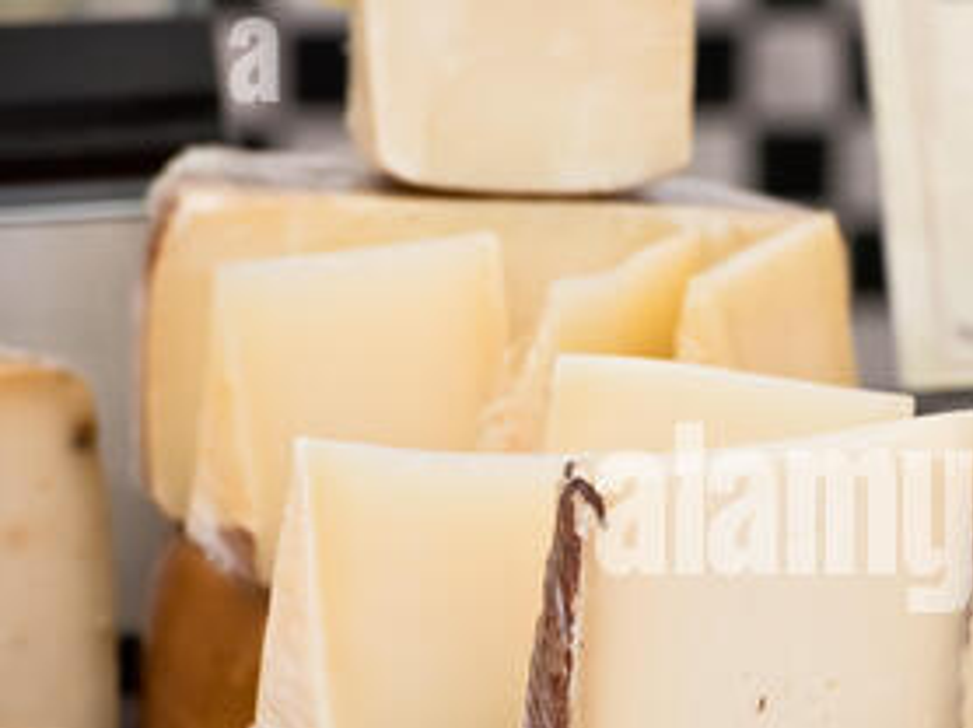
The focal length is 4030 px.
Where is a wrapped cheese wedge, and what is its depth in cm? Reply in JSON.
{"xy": [754, 652], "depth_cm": 111.2}
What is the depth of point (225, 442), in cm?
146.6
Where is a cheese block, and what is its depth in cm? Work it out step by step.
Position in the image: (365, 218)
Edge pixels: (148, 281), (841, 253)
Size in pixels = √((841 − 148)² + (281 − 253)²) = 694 px
Actual size ≈ 27.1 cm
Distance = focal length × actual size / size in pixels = 4030 × 27.1 / 694 = 157.4 cm
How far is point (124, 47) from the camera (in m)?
1.763
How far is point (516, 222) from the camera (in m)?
1.587
